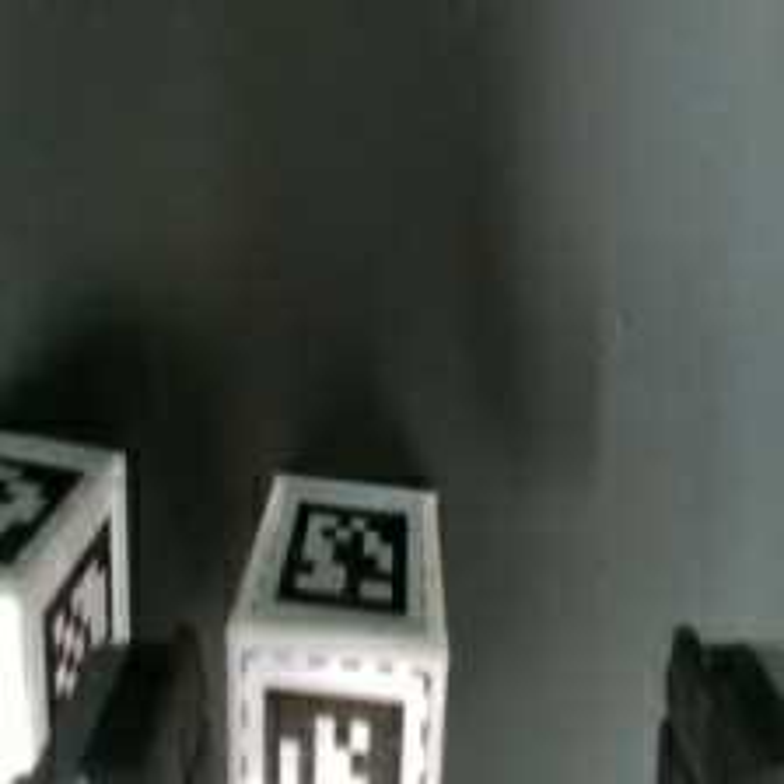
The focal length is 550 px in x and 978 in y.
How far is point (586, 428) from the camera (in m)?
0.105
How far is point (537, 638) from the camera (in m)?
0.112
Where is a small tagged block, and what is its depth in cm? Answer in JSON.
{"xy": [337, 635], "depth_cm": 7.8}
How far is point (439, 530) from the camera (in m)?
0.108
